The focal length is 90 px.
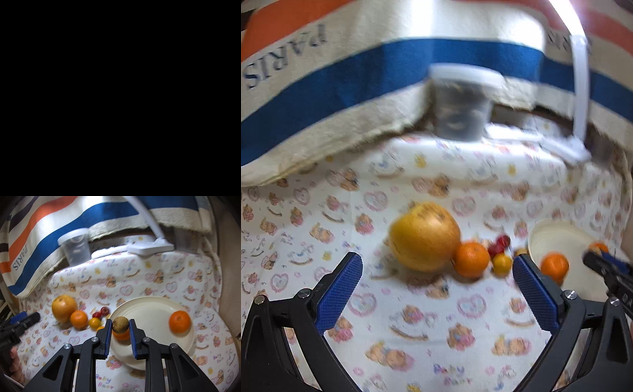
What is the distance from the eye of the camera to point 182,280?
0.217 m

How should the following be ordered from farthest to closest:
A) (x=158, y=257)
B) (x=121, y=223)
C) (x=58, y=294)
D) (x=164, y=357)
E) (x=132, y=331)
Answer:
(x=58, y=294) → (x=121, y=223) → (x=158, y=257) → (x=132, y=331) → (x=164, y=357)

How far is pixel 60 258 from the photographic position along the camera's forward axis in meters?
0.246

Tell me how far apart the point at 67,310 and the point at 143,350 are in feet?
0.733

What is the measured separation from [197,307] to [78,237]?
398 millimetres

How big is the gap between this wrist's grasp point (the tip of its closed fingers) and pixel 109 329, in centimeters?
3.4

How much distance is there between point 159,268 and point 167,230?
155mm

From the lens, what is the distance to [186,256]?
0.189 metres

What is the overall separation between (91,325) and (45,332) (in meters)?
0.196

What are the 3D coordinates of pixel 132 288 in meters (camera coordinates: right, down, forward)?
(0.033, -0.024, 0.254)

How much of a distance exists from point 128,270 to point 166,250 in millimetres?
121

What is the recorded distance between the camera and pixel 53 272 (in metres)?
0.256

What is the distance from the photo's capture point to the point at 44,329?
23.6cm

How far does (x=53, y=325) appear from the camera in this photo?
0.829 ft

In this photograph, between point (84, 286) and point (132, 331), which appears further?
point (84, 286)

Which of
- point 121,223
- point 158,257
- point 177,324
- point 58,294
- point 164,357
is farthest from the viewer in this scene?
point 58,294

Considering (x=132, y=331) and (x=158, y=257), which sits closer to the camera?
(x=132, y=331)

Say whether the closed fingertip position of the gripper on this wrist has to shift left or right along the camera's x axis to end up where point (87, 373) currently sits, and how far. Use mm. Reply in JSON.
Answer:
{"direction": "left", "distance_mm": 22}

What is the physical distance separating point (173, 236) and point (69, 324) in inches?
17.83

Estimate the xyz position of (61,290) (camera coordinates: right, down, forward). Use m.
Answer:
(-0.211, -0.025, 0.282)

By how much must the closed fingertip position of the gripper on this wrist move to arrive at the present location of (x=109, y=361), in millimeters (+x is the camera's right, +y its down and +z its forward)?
(-23, 88, 20)

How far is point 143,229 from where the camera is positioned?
0.263 meters

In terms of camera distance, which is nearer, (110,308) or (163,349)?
(163,349)

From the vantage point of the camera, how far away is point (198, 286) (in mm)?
197

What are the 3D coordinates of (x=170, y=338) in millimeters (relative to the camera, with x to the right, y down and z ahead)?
(106, 86, 161)

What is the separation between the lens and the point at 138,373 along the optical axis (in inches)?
4.72

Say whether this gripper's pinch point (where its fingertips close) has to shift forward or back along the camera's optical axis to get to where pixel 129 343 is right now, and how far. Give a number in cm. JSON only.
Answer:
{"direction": "forward", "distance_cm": 4.5}
